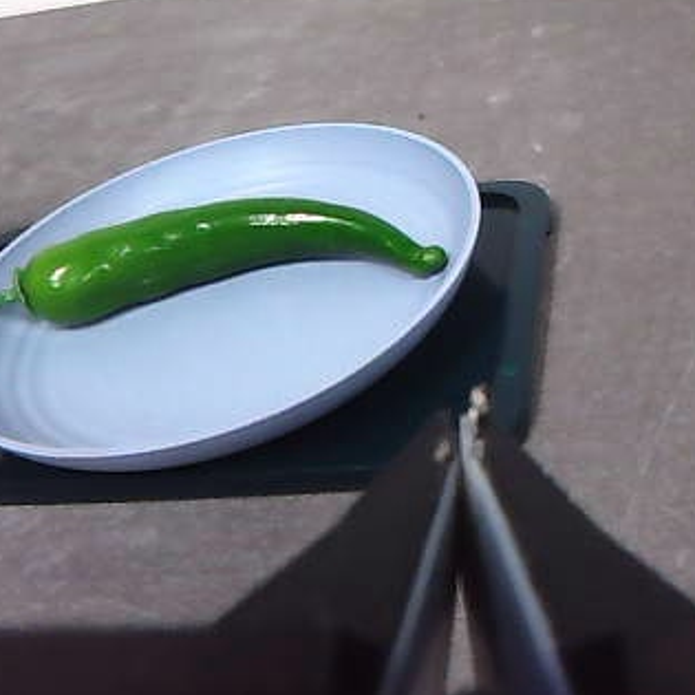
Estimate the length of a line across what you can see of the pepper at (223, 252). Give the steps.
Physical span ≈ 14.6 cm
Opposite edges: (13, 283), (395, 228)
Span in the image = √((395 - 13)² + (283 - 228)²) = 386 px
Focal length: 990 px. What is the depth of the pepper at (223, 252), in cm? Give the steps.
Depth = focal length · physical span / span in the image = 990 · 14.6 / 386 = 37.4 cm
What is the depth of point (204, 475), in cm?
31.1
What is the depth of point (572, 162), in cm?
44.1
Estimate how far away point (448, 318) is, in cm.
35.8
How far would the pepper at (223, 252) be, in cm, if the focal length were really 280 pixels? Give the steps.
Depth = focal length · physical span / span in the image = 280 · 14.6 / 386 = 10.6 cm
